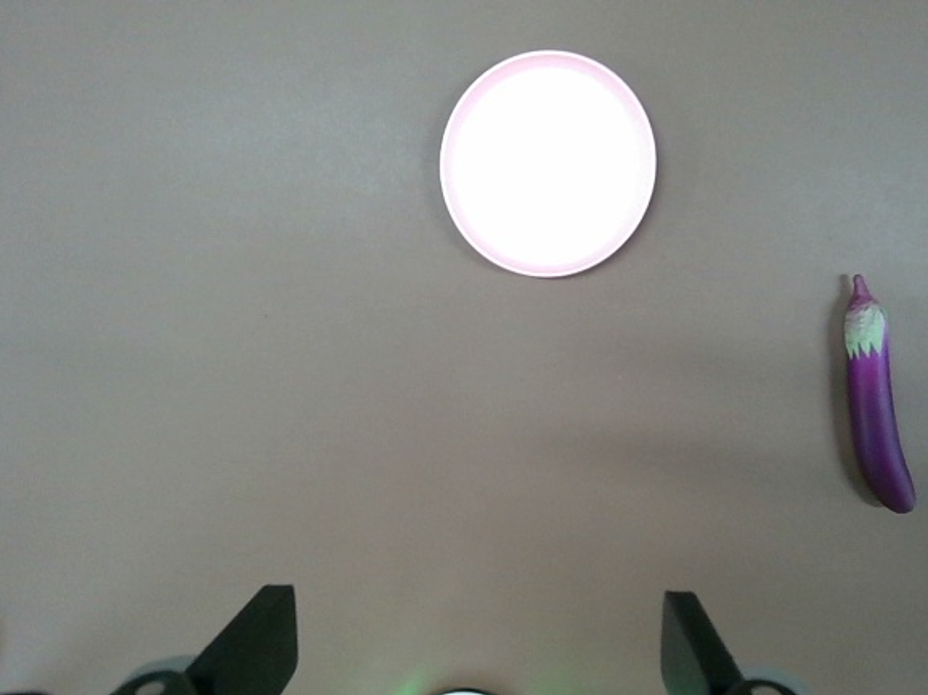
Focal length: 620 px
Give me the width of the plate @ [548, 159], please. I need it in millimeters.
about 198mm
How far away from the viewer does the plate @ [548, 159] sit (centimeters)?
about 58.4cm
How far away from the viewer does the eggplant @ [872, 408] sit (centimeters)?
about 60.1cm
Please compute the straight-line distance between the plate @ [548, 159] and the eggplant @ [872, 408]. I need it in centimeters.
about 39.4cm
